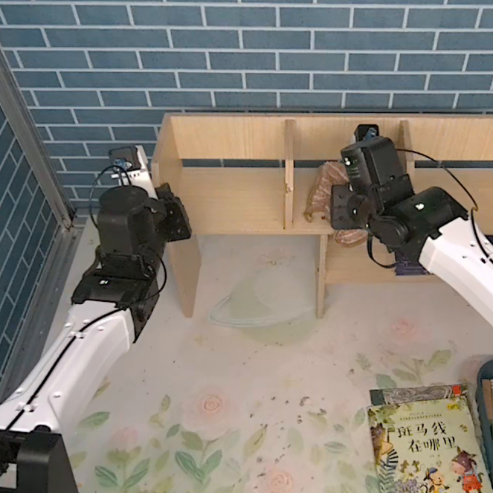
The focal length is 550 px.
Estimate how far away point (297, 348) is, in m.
1.01
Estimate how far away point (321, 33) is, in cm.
95.1
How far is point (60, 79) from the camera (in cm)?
101.8
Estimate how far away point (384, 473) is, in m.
0.86
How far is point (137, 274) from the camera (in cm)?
64.1
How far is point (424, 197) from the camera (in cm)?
63.8
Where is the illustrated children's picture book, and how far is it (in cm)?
(435, 477), 85.1 cm
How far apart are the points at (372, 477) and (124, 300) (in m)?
0.50
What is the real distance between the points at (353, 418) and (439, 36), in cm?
67.5
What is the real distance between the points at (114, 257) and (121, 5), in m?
0.51
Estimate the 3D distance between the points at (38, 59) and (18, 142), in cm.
18.3
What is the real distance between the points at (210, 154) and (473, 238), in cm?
49.5
